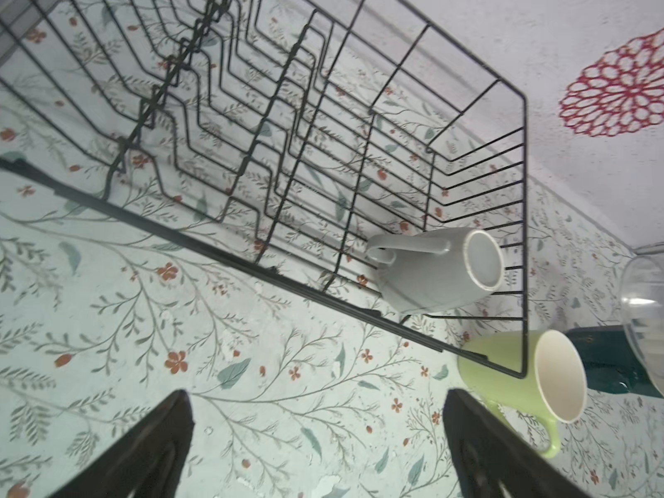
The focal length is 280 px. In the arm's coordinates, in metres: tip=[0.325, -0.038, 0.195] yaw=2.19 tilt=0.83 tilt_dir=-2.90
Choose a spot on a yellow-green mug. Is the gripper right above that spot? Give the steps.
Yellow-green mug: at (551, 357)
Where the gripper would land: (241, 362)
Gap right in the image ≈ 0.336 m
Gap up in the image ≈ -0.001 m
Image right, in the arm's axes = (cos(yaw), sin(yaw)) = (cos(2.19), sin(2.19)) = (-0.580, 0.814)
Image up, in the arm's axes = (-sin(yaw), cos(yaw)) = (-0.814, -0.580)
Move = gap right · image right + gap up · image up = 0.336 · (-0.580, 0.814) + (-0.001) · (-0.814, -0.580) = (-0.194, 0.274) m
New position = tip + move = (0.325, -0.038) + (-0.194, 0.274) = (0.131, 0.236) m
Distance to move = √((-0.194)² + 0.274²) = 0.336 m
Lined up (within 0.02 m)? 0.336 ≥ 0.02, so no
